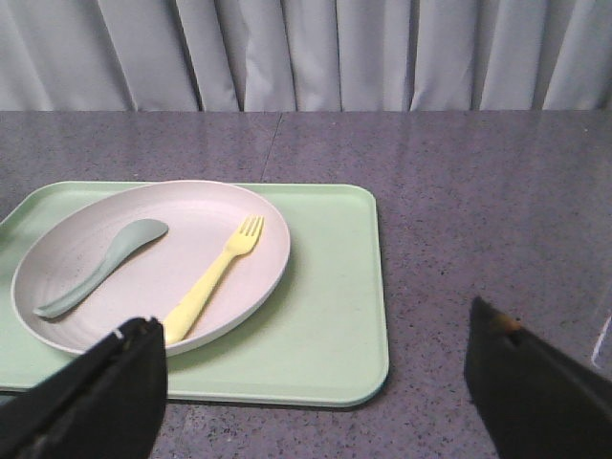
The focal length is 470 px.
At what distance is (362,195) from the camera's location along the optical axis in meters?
0.51

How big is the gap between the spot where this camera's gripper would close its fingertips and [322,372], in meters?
0.23

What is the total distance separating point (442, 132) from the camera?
25.42 inches

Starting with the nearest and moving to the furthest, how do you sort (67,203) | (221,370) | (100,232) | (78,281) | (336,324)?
(221,370) → (336,324) → (78,281) → (100,232) → (67,203)

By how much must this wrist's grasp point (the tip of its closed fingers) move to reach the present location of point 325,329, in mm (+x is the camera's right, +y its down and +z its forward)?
(15, 54, 248)

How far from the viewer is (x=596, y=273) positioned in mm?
407

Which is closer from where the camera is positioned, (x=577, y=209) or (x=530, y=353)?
(x=530, y=353)

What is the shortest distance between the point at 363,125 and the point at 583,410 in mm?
625

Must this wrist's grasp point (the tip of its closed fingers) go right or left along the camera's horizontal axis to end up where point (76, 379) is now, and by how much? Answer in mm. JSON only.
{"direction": "left", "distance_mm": 43}

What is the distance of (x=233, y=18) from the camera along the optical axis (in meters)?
0.68

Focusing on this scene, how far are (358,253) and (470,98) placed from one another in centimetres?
40.4

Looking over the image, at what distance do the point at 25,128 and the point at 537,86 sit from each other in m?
0.76

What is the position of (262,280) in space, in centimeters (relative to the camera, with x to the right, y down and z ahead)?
(-3.5, 5.3, 40.4)

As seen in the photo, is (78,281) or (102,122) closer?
(78,281)

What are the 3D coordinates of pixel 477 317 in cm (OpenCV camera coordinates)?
(4.0, 2.3, 10.8)

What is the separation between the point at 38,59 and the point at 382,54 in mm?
521

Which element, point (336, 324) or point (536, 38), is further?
point (536, 38)

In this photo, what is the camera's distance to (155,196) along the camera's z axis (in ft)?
1.61

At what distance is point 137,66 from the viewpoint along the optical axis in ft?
2.34

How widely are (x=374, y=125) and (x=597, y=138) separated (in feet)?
0.93

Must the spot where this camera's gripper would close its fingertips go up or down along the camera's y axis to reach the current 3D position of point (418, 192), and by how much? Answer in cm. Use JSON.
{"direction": "up", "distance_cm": 6.1}

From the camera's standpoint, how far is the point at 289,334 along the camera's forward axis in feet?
1.19

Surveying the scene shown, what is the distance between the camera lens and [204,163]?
60.0cm

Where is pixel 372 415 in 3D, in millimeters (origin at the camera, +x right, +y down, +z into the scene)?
(45, 128, 307)

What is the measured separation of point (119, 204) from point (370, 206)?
25.8cm

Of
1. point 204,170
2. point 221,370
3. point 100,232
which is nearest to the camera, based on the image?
point 221,370

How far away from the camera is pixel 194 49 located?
69.5 centimetres
